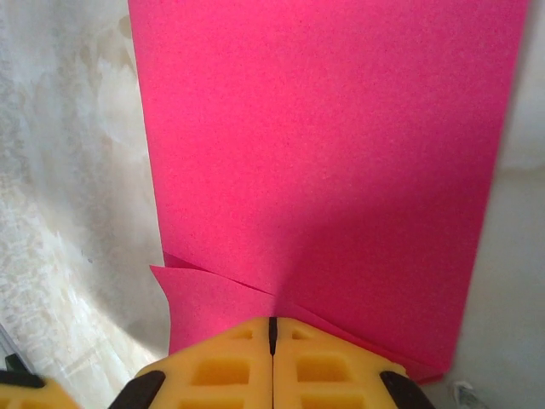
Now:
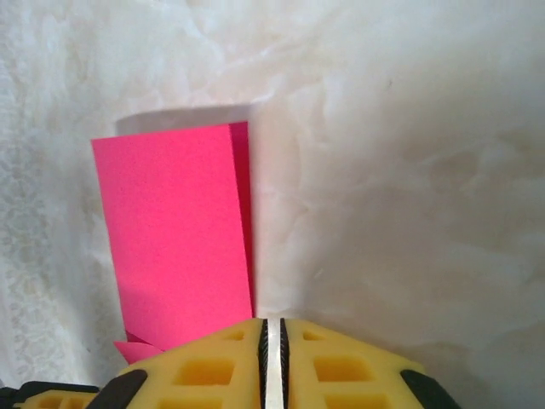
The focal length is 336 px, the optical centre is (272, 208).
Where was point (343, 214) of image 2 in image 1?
out of view
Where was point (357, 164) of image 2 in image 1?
out of view
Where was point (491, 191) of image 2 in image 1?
out of view
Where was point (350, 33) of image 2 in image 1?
out of view
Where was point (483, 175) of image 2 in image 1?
out of view
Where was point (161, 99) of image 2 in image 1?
out of view
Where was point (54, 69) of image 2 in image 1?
out of view
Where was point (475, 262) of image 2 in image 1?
out of view
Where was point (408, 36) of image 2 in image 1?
out of view
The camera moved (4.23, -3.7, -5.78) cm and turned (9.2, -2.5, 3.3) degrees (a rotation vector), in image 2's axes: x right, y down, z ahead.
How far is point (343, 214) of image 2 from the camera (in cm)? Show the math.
In image 1: out of view, so can't triangulate
Estimated depth ≈ 8.6 cm
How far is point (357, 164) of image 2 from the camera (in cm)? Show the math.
In image 1: out of view, so can't triangulate
Estimated depth ≈ 8.2 cm
